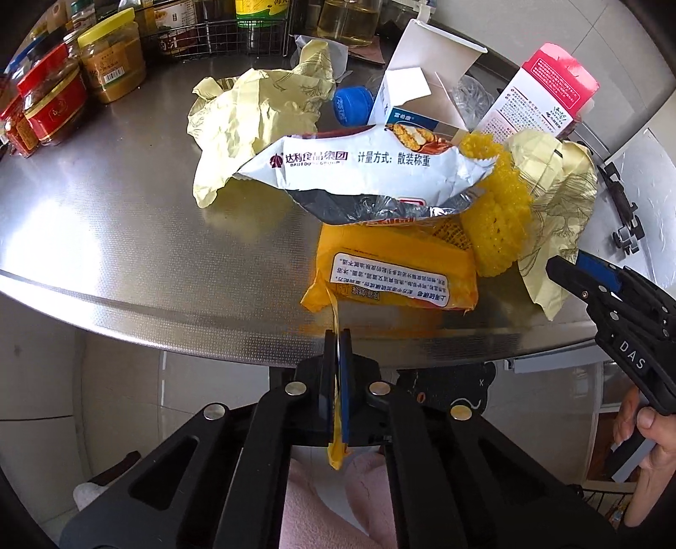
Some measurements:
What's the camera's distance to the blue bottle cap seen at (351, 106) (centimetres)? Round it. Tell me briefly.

Roughly 15 cm.

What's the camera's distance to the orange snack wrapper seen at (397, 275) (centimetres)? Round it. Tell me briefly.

Roughly 11 cm.

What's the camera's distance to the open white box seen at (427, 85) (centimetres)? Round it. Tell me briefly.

Roughly 10 cm.

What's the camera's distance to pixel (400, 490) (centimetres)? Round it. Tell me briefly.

Roughly 4 cm.

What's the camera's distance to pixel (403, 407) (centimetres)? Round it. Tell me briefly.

Roughly 7 cm.

